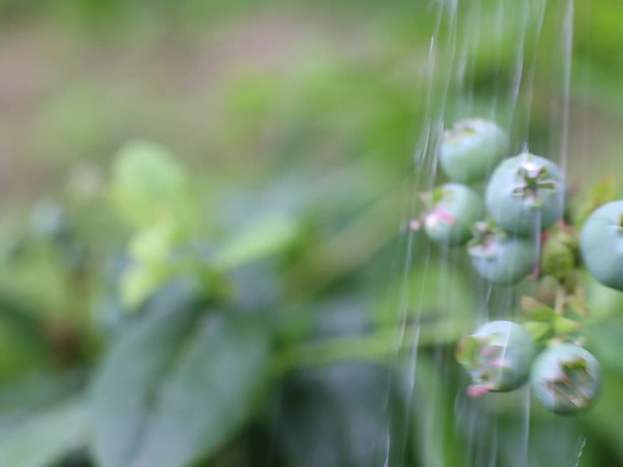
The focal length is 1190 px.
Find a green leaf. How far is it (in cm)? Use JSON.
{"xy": [178, 382], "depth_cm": 23.2}
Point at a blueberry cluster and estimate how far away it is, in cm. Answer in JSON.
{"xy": [540, 253], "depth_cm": 16.6}
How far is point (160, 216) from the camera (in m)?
0.261
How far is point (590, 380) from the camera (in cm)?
15.8
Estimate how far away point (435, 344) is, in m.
0.239
